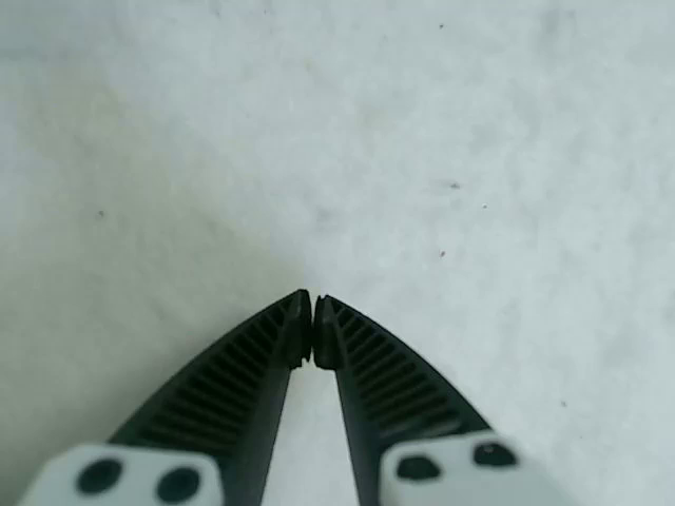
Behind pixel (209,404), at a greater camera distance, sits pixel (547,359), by 5 cm.
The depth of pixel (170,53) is 15 cm.
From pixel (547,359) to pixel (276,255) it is 9 cm.
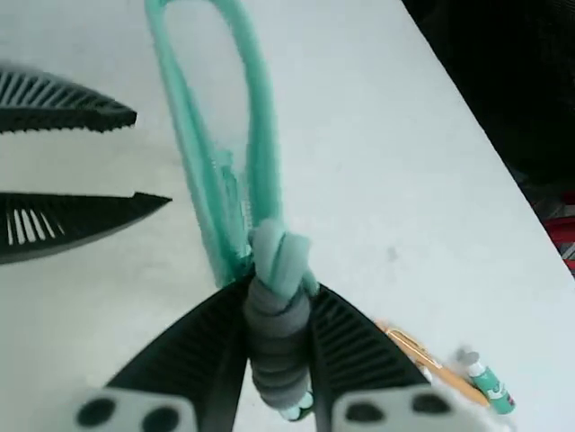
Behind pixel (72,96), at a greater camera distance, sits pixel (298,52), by 23 cm.
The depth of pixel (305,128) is 38 cm.
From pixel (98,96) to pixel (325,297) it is 13 cm.
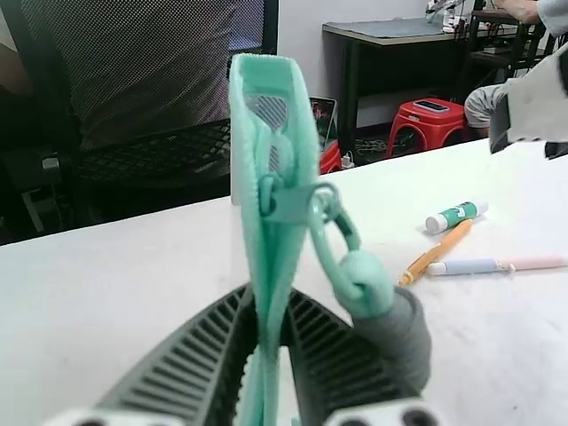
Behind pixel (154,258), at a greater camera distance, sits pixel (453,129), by 210 cm.
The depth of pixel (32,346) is 32 cm.
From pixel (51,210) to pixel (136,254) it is 153 cm.
